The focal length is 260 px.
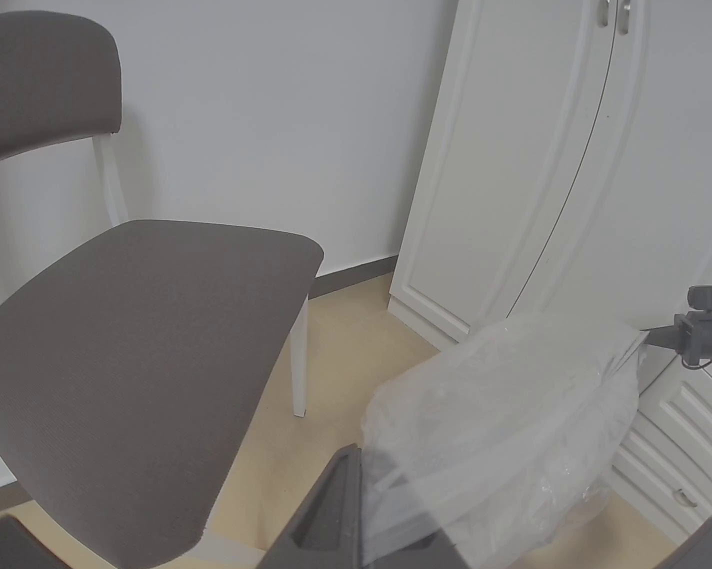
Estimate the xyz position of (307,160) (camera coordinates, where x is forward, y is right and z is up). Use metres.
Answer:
(0.706, -0.138, 0.355)

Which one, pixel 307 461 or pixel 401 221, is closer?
pixel 307 461

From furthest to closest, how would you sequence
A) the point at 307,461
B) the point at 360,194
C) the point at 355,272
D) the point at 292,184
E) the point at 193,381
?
the point at 355,272 > the point at 360,194 > the point at 292,184 > the point at 307,461 > the point at 193,381

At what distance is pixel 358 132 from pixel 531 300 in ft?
2.276

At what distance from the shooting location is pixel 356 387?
2.214 feet

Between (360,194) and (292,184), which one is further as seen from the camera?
(360,194)

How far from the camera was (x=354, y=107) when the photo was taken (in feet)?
2.300

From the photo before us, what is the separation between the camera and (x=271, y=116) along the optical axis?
22.58 inches

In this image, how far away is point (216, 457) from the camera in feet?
0.368

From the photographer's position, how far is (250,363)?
0.171 meters

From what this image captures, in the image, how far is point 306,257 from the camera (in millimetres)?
327

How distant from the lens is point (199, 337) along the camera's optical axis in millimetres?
175

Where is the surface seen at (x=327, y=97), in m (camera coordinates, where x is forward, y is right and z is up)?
(0.633, -0.079, 0.515)

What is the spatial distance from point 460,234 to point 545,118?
0.359 metres

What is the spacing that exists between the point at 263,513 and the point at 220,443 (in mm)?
449

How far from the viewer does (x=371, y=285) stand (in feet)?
3.741

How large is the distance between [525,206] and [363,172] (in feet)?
1.734

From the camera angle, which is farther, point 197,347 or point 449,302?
point 449,302

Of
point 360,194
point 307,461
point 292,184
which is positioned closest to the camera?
point 307,461

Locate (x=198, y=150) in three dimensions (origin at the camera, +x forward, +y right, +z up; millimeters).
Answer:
(506, -351, 310)

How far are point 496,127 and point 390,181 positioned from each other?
48.1 cm

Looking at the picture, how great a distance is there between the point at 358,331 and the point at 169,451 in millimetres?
780

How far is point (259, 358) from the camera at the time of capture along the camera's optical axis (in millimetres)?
178
